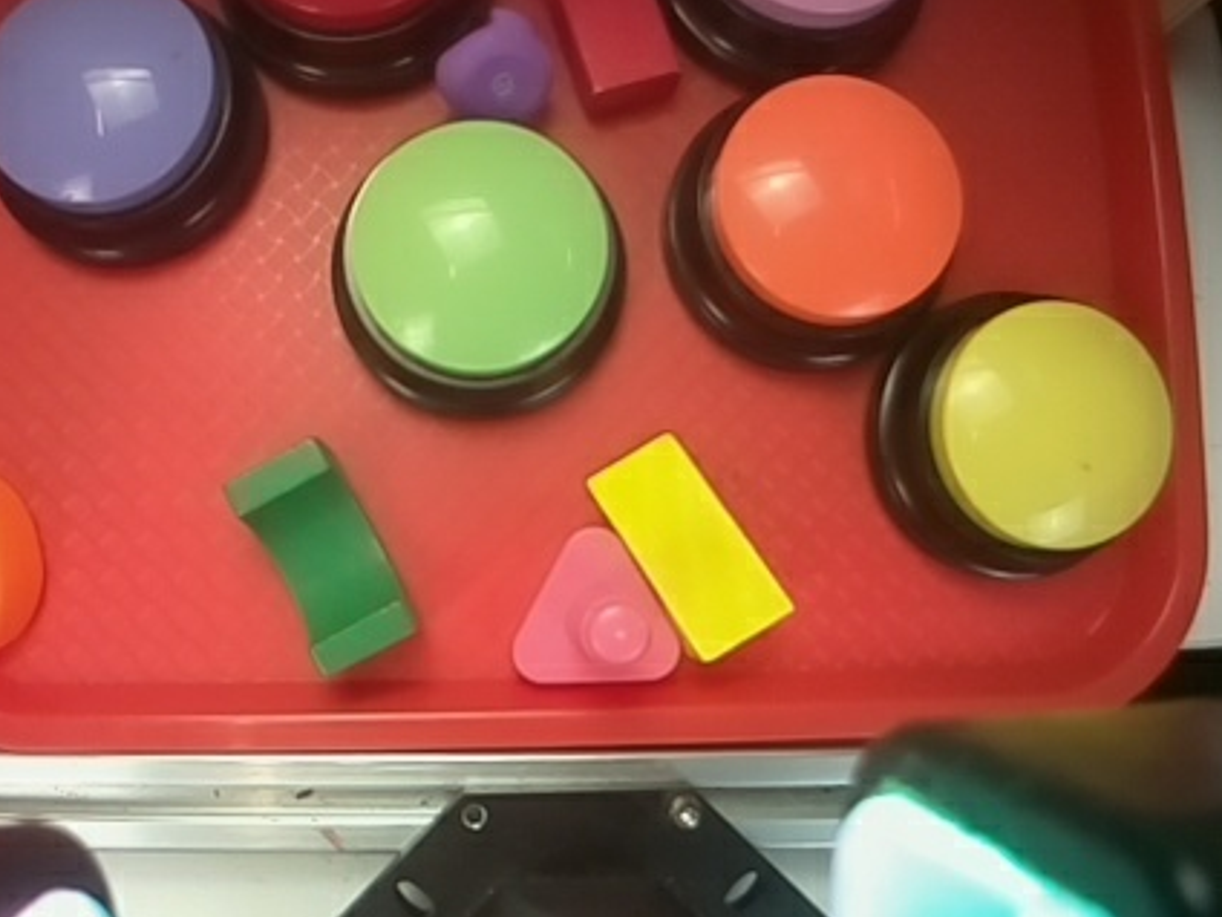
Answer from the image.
the green block maximum length ... 5.9 cm.
the green block depth estimate ... 26.2 cm.
width (the green block) ... 2.8 cm.
camera range to the green button ... 25.4 cm.
